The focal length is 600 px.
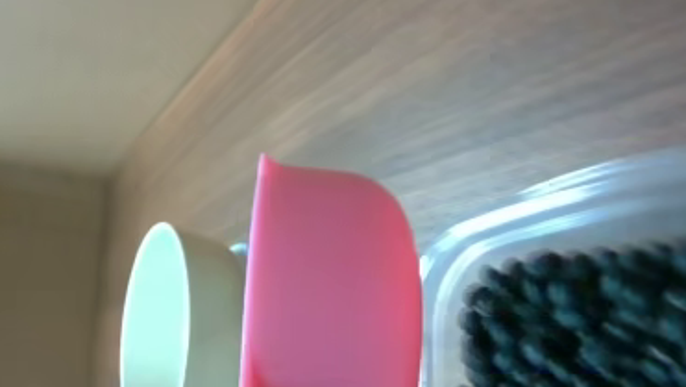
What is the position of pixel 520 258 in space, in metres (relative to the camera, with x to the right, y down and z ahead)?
(0.060, 0.023, 0.217)

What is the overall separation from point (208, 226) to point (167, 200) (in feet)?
0.573

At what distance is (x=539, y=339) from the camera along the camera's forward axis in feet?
0.690

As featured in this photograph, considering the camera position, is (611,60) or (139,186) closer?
(611,60)

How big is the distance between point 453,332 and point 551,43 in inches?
5.69

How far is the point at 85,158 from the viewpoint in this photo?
3.440 ft

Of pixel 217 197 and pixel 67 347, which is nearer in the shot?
pixel 217 197

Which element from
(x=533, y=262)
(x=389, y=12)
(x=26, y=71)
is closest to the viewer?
(x=533, y=262)

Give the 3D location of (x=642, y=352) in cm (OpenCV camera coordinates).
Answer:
(8.9, 4.9, 19.4)

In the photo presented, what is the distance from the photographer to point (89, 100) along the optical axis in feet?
2.707

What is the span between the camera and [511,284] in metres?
0.219

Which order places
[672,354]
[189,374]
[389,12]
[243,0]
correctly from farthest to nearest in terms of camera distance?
[243,0] → [389,12] → [189,374] → [672,354]

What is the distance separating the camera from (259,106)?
56.4cm

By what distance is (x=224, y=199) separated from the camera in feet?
1.993

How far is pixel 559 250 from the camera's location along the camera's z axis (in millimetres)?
210

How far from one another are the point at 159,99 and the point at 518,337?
71.7 centimetres

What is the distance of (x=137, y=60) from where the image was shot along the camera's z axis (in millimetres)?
718

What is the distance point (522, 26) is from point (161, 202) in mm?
603

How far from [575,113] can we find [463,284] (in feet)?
0.324

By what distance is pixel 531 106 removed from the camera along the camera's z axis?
29.7cm

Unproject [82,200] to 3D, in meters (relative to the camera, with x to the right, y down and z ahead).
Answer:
(-0.513, 0.013, 1.120)

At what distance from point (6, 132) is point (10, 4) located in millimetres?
397

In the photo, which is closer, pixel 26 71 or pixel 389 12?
pixel 389 12
